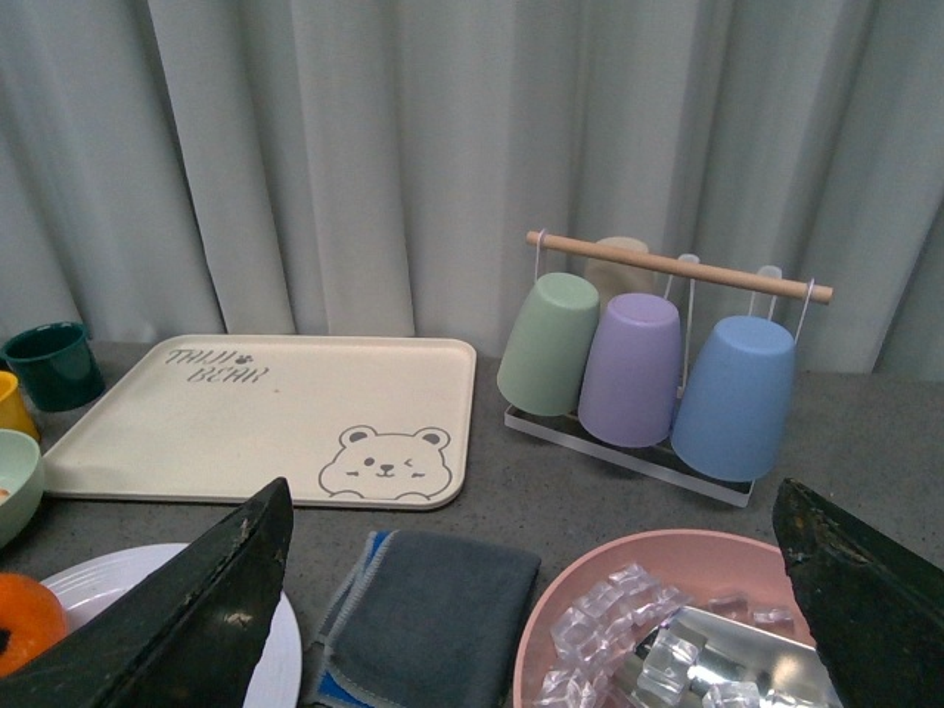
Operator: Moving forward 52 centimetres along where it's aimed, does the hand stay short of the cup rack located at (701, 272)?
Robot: no
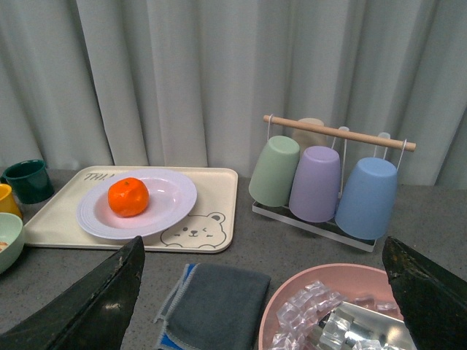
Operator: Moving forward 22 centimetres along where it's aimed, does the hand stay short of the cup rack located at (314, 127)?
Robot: yes
